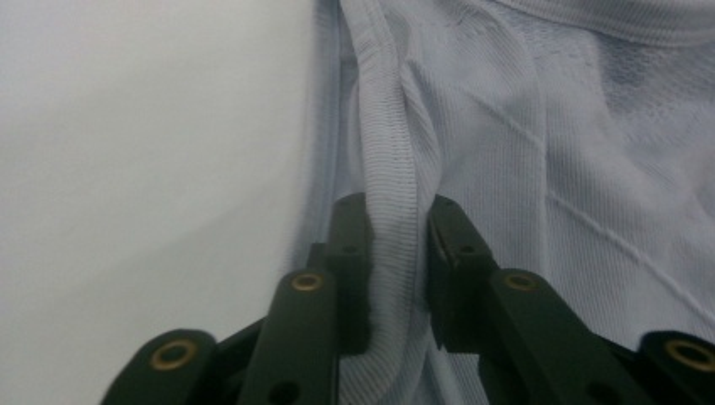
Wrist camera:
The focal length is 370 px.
Input: camera to the garment @ [548, 127] distance pls
Answer in centimetres.
Output: ~16.8 centimetres
Input: Say which is nearer to the lens: pixel [366, 238] or pixel [171, 274].
Output: pixel [366, 238]
Input: How far away from the viewer does pixel [402, 368] sit? Answer in centimetres.
Output: ~9.1 centimetres
Input: Which is the closer of the two, pixel [218, 248] or pixel [373, 257]?
Output: pixel [373, 257]
Input: Depth estimate for pixel [76, 314], please. Answer in centimetres.
Output: ~10.4 centimetres
Input: Range to pixel [39, 206]? Answer in centimetres.
Output: ~11.2 centimetres
Input: Q: distance between pixel [76, 314] and the garment @ [548, 127]? Answer in centimetres.
Output: ~19.2 centimetres
Input: how far is it pixel [39, 206] to pixel [366, 238]
Answer in centimetres.
Output: ~10.5 centimetres
